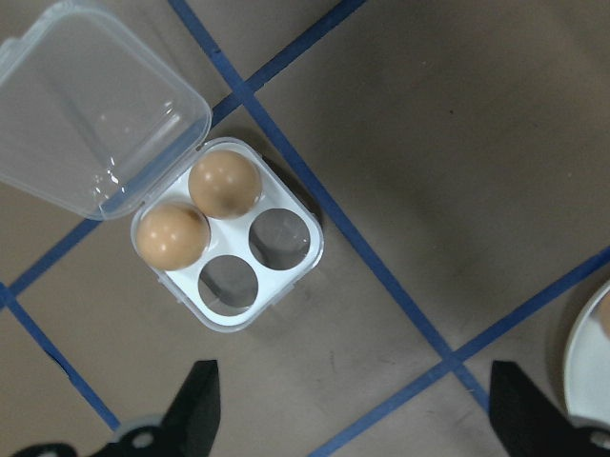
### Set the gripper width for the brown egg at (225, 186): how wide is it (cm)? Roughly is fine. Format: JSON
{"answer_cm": 4}

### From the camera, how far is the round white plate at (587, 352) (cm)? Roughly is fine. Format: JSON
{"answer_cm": 30}

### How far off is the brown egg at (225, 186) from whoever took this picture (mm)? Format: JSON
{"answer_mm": 252}

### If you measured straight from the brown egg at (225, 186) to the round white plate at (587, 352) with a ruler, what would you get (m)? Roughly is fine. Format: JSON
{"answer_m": 0.26}

